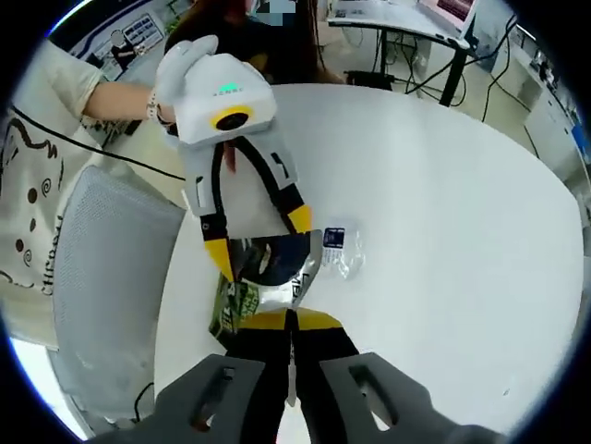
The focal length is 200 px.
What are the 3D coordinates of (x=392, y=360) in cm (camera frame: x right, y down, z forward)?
(10.5, 14.5, 14.7)

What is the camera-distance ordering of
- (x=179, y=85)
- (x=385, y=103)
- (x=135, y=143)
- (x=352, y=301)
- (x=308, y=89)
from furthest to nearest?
(x=135, y=143)
(x=308, y=89)
(x=385, y=103)
(x=352, y=301)
(x=179, y=85)

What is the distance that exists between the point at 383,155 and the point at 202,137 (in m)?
0.210

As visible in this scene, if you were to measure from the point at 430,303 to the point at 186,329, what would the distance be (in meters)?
0.299

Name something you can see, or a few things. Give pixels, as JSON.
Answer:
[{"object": "grey mesh chair", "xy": [97, 278]}]

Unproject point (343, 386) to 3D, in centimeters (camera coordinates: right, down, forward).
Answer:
(1.6, 5.0, 4.3)

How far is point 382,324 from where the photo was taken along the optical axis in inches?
6.47

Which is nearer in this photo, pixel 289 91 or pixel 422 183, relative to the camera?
pixel 422 183

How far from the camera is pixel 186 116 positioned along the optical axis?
9.1 centimetres

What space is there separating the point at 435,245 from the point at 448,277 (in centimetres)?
4.1

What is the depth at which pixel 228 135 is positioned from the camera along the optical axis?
14.2cm

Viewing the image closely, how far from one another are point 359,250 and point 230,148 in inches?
7.00

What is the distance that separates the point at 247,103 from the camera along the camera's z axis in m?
0.098

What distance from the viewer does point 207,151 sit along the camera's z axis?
14.7 cm

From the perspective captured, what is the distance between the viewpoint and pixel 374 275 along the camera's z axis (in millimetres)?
183

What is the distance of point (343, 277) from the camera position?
0.618 ft

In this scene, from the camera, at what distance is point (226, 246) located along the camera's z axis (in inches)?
6.43

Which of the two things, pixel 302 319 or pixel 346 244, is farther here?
pixel 346 244
